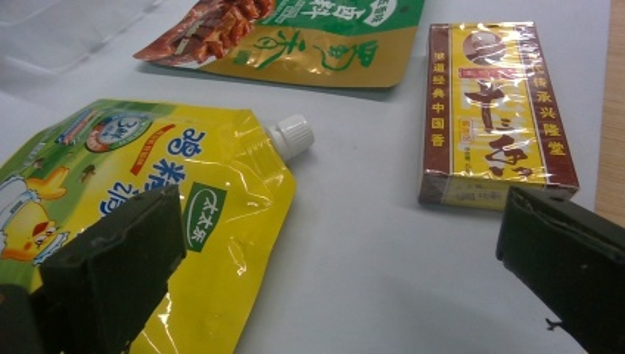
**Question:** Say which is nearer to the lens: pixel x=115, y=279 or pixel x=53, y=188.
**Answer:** pixel x=115, y=279

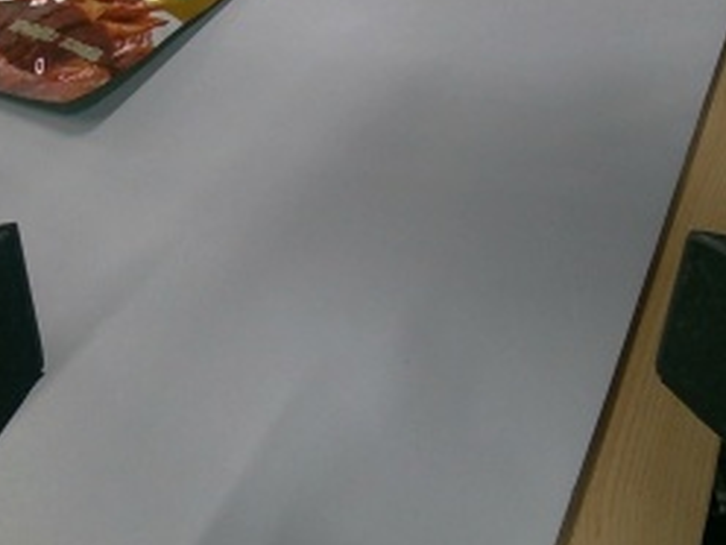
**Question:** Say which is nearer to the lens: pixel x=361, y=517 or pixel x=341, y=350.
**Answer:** pixel x=361, y=517

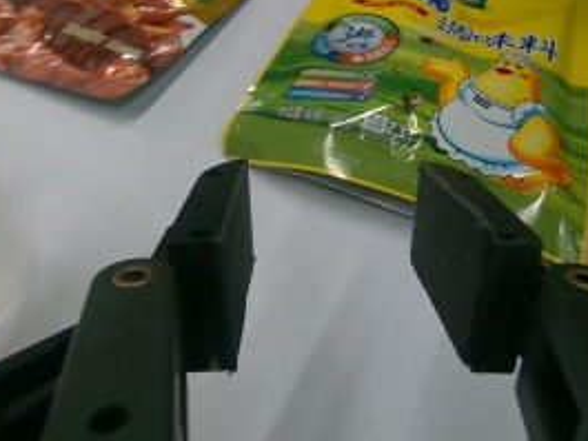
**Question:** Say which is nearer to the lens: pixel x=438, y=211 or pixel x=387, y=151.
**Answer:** pixel x=438, y=211

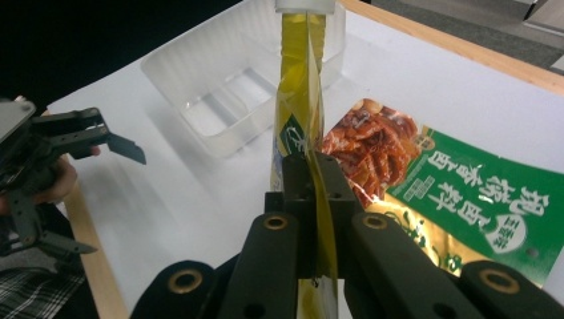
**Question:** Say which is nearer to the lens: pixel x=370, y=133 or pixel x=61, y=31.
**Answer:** pixel x=370, y=133

